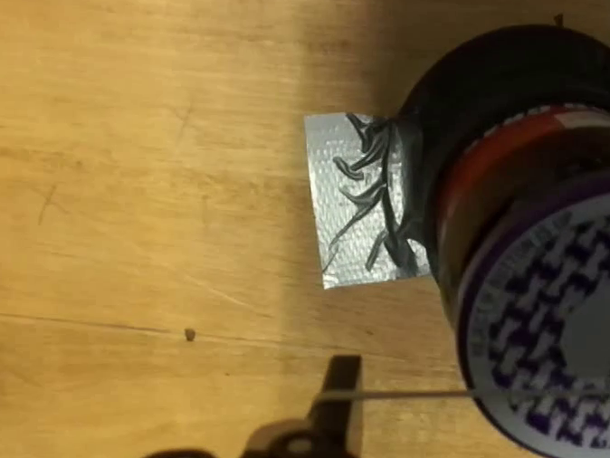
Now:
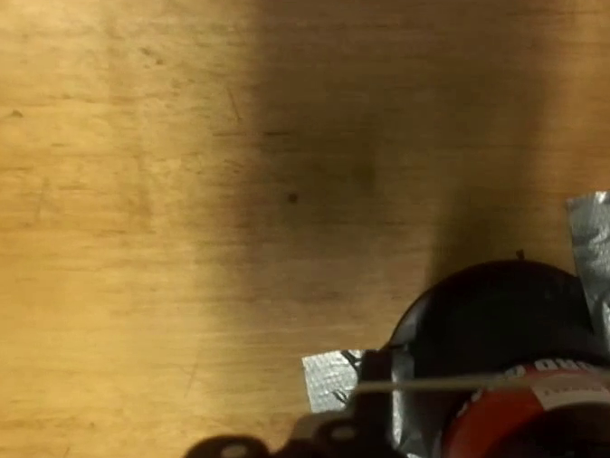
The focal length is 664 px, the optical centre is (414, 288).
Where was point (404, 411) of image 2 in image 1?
[407, 190]
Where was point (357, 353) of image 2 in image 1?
[364, 118]
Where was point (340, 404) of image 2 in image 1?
[341, 175]
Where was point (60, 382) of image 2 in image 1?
[47, 110]
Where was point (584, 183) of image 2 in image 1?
out of view
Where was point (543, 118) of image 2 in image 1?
out of view
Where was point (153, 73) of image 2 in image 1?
out of view
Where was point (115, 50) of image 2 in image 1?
out of view
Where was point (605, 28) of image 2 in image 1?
out of view
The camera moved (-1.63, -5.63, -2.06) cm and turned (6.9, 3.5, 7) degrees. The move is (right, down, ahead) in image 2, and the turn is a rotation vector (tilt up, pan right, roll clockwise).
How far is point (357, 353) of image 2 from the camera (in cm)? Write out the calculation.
Same point in image 1: (364, 118)
Lens distortion: small
Without the rotation = (364, 118) rotated by (-6.9, -3.5, -7) degrees = (309, 210)
Disparity in y = 210 - 353 = -143 px
Pixels from centre = 210 - 288 = -78 px
Depth = (focal length * move down - pixels from centre * move ahead) / disparity = (664 * (-5.63) - (-78) * (-2.06)) / (-143) = (-3738.32 - 160.68) / (-143) = -3899 / (-143) = 27.3 cm
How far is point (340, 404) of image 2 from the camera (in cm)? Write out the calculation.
Same point in image 1: (341, 175)
Lens distortion: small
Without the rotation = (341, 175) rotated by (-6.9, -3.5, -7) degrees = (292, 267)
Disparity in y = 267 - 404 = -137 px
Pixels from centre = 267 - 288 = -21 px
Depth = (focal length * move down - pixels from centre * move ahead) / disparity = (664 * (-5.63) - (-21) * (-2.06)) / (-137) = (-3738.32 - 43.26) / (-137) = -3781.58 / (-137) = 27.6 cm
